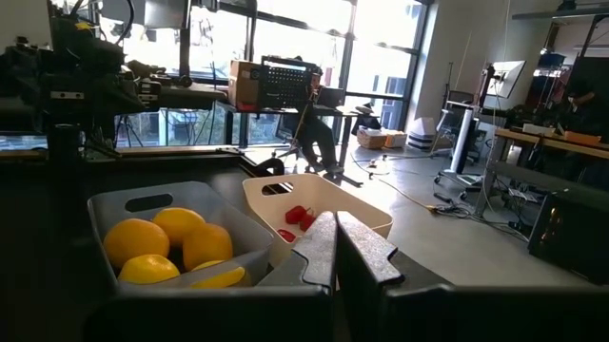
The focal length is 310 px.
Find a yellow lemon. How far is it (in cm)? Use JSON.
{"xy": [178, 219], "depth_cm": 36.7}
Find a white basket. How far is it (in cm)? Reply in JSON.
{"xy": [316, 194], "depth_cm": 52.3}
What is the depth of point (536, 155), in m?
2.81
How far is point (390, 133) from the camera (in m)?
4.96
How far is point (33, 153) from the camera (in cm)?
64.1
